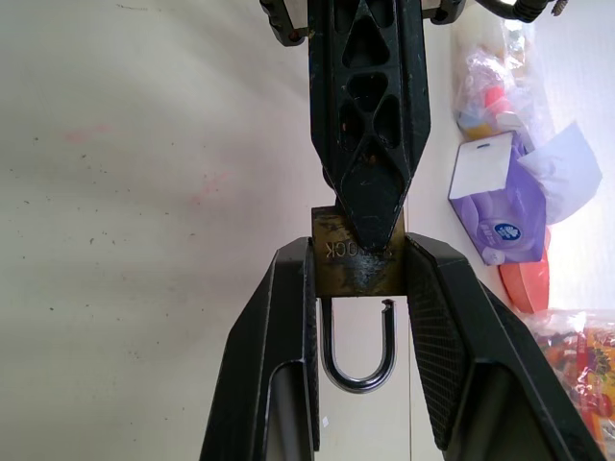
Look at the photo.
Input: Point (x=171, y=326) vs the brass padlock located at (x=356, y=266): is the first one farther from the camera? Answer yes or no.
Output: Yes
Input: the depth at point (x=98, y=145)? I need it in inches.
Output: About 5.3 inches.
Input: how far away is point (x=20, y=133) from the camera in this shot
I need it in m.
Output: Around 0.118 meters.
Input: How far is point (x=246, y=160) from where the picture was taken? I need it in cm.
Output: Estimated at 18.4 centimeters.
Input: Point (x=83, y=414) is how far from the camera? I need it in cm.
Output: That's 11.9 centimeters.
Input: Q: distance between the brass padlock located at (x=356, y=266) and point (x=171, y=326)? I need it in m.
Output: approx 0.088 meters
